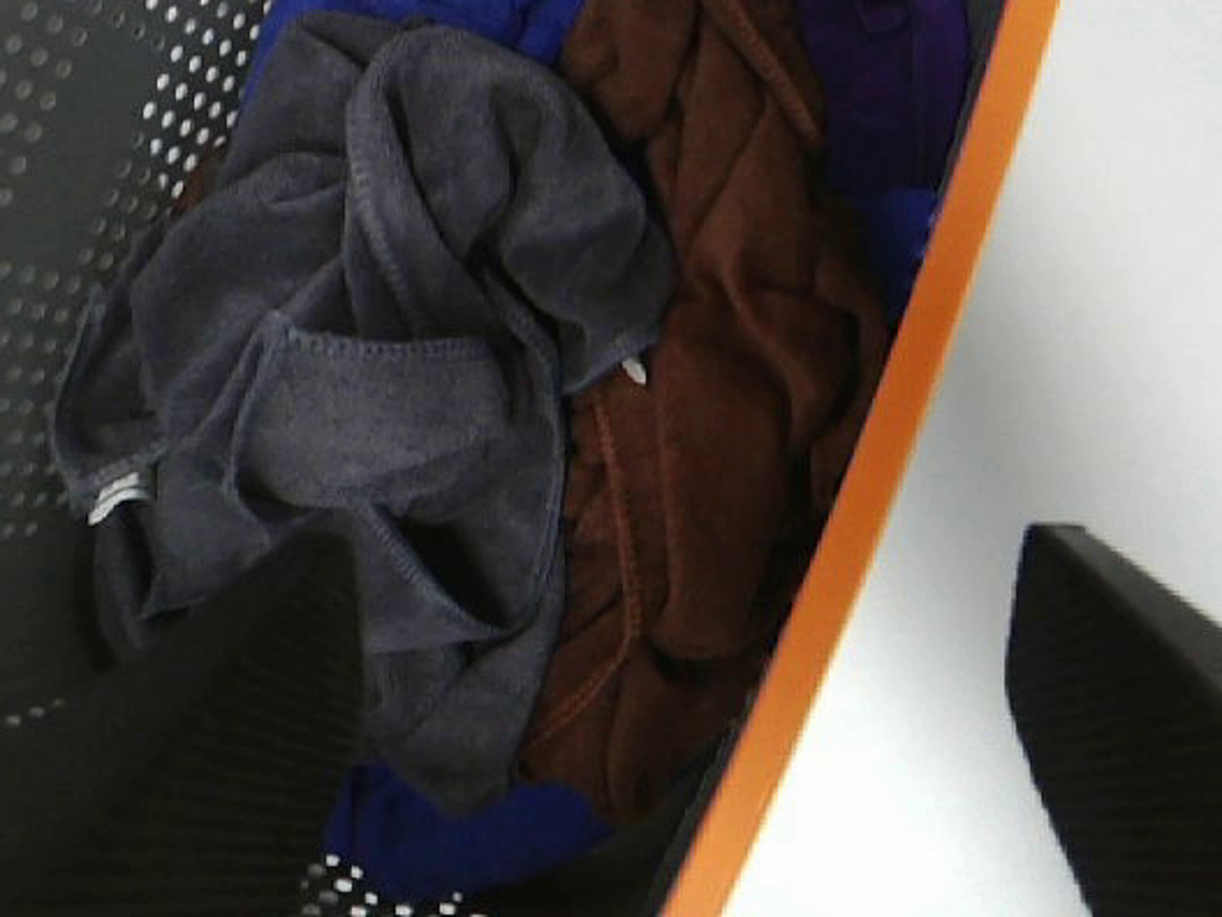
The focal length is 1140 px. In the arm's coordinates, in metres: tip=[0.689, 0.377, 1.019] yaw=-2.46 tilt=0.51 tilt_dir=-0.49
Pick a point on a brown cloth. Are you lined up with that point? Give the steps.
Brown cloth: at (720, 272)
Spot straight below the gripper: (821, 498)
Gap right in the picture ≈ -0.028 m
Gap up in the picture ≈ 0.065 m
Picture right, in the arm's axes = (cos(yaw), sin(yaw)) = (cos(-2.46), sin(-2.46)) = (-0.777, -0.630)
Picture up, in the arm's axes = (-sin(yaw), cos(yaw)) = (0.630, -0.777)
Move = gap right × picture right + gap up × picture up = -0.028 × (-0.777, -0.630) + 0.065 × (0.630, -0.777) = (0.063, -0.033) m
Goal = tip + move = (0.689, 0.377) + (0.063, -0.033) = (0.752, 0.344) m
Distance to move = √(0.063² + (-0.033)²) = 0.071 m
Lined up (within 0.02 m)? 0.071 ≥ 0.02, so no
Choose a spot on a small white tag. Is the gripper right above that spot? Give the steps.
Small white tag: at (112, 494)
Spot straight below the gripper: (821, 498)
Gap right in the picture ≈ -0.229 m
Gap up in the picture ≈ -0.004 m
Picture right, in the arm's axes = (cos(yaw), sin(yaw)) = (cos(-2.46), sin(-2.46)) = (-0.777, -0.630)
Picture up, in the arm's axes = (-sin(yaw), cos(yaw)) = (0.630, -0.777)
Move = gap right × picture right + gap up × picture up = -0.229 × (-0.777, -0.630) + (-0.004) × (0.630, -0.777) = (0.175, 0.147) m
Goal = tip + move = (0.689, 0.377) + (0.175, 0.147) = (0.864, 0.524) m
Distance to move = √(0.175² + 0.147²) = 0.229 m
Lined up (within 0.02 m)? 0.229 ≥ 0.02, so no
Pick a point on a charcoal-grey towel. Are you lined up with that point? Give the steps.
Charcoal-grey towel: at (385, 316)
Spot straight below the gripper: (821, 498)
Gap right in the picture ≈ -0.126 m
Gap up in the picture ≈ 0.052 m
Picture right, in the arm's axes = (cos(yaw), sin(yaw)) = (cos(-2.46), sin(-2.46)) = (-0.777, -0.630)
Picture up, in the arm's axes = (-sin(yaw), cos(yaw)) = (0.630, -0.777)
Move = gap right × picture right + gap up × picture up = -0.126 × (-0.777, -0.630) + 0.052 × (0.630, -0.777) = (0.131, 0.039) m
Goal = tip + move = (0.689, 0.377) + (0.131, 0.039) = (0.820, 0.416) m
Distance to move = √(0.131² + 0.039²) = 0.137 m
Lined up (within 0.02 m)? 0.137 ≥ 0.02, so no
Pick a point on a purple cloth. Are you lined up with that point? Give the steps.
Purple cloth: at (882, 35)
Spot straight below the gripper: (821, 498)
Gap right in the picture ≈ 0.018 m
Gap up in the picture ≈ 0.155 m
Picture right, in the arm's axes = (cos(yaw), sin(yaw)) = (cos(-2.46), sin(-2.46)) = (-0.777, -0.630)
Picture up, in the arm's axes = (-sin(yaw), cos(yaw)) = (0.630, -0.777)
Move = gap right × picture right + gap up × picture up = 0.018 × (-0.777, -0.630) + 0.155 × (0.630, -0.777) = (0.084, -0.132) m
Goal = tip + move = (0.689, 0.377) + (0.084, -0.132) = (0.773, 0.245) m
Distance to move = √(0.084² + (-0.132)²) = 0.156 m
Lined up (within 0.02 m)? 0.156 ≥ 0.02, so no
